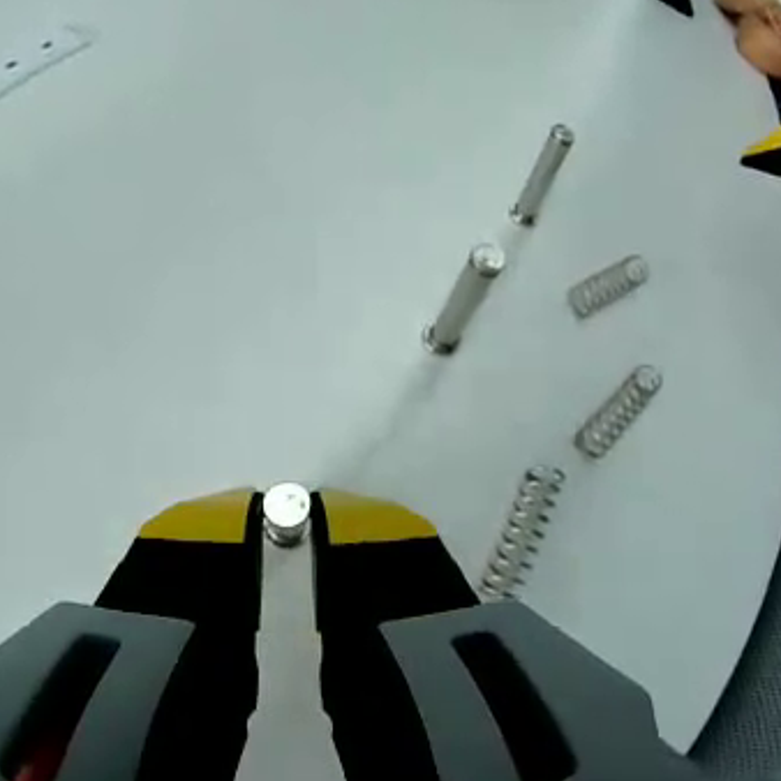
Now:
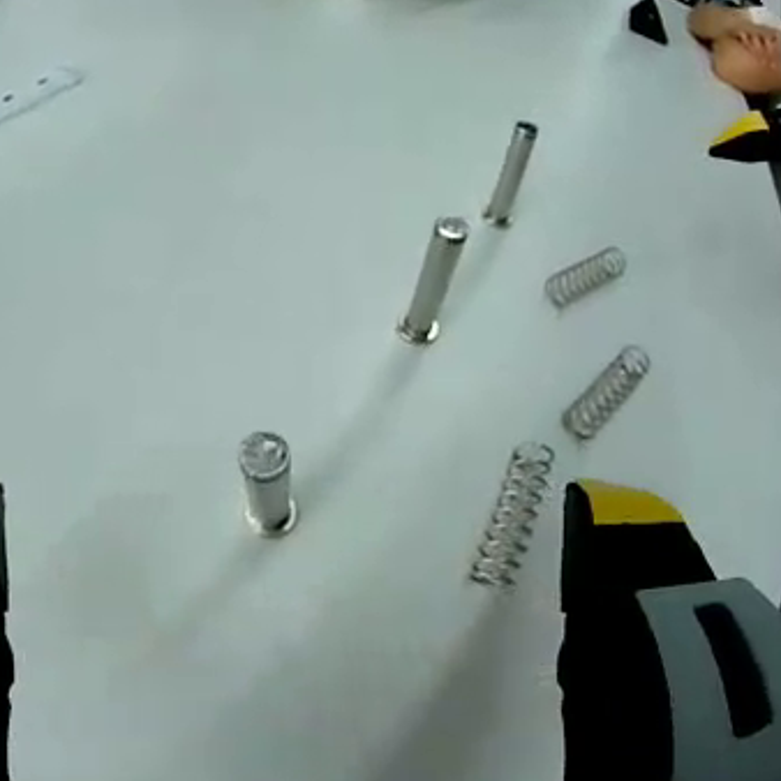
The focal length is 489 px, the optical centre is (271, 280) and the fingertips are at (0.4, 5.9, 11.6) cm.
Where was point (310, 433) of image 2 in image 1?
[331, 446]
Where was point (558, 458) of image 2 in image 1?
[568, 480]
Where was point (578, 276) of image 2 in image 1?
[601, 285]
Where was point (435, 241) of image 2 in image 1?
[469, 269]
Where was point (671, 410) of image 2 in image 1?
[677, 430]
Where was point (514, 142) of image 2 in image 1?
[548, 146]
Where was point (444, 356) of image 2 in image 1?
[466, 368]
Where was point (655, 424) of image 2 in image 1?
[662, 443]
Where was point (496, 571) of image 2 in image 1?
[502, 587]
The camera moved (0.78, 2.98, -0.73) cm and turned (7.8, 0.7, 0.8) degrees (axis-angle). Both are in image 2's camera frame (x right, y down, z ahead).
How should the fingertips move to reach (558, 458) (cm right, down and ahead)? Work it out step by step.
Match in image 1: (568, 480)
Lens distortion: too large to triangulate
Depth ≈ 15.6 cm
Right of the camera ≈ 11.0 cm
Down from the camera ≈ 6.9 cm
Offset = (right, down, depth) − fingertips = (11.0, 6.9, 15.6) − (0.4, 5.9, 11.6) = (10.6, 1.0, 4.0) cm
Would the fingertips close on that exact spot? no
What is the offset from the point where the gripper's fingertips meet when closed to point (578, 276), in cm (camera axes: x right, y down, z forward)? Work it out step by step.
Match in image 1: (601, 285)
Lens distortion: noticeable, but triangulation still works here
Corrected for the turn = (601, 285) rotated by (-7.8, -0.7, -0.8) degrees = (596, 347)
Shift in y = 347 − 276 = 71 px
Pixels from centre = 347 − 280 = 67 px
Depth = (focal length × move down − pixels from centre × move ahead) / shift = (489 × 2.98 − 67 × (-0.73)) / 71 = (1457.22 − (-48.91)) / 71 = 1506.13 / 71 = 21.2 cm
Right of the camera ≈ 15.5 cm
Down from the camera ≈ -0.2 cm
Offset = (right, down, depth) − fingertips = (15.5, -0.2, 21.2) − (0.4, 5.9, 11.6) = (15.1, -6.1, 9.6) cm
Would the fingertips close on that exact spot? no
